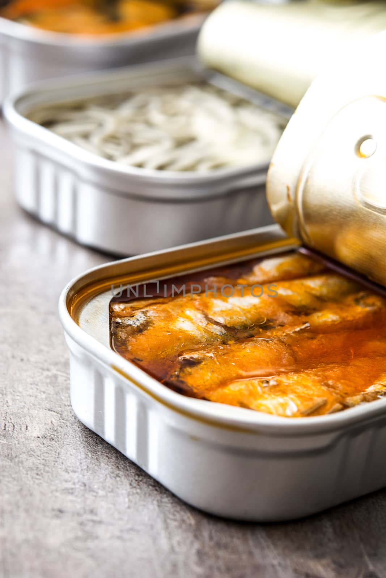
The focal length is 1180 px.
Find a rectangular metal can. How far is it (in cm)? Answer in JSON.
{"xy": [122, 188], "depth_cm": 39.0}
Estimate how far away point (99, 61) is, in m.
0.501
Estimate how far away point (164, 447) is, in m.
0.299
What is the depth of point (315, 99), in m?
0.344
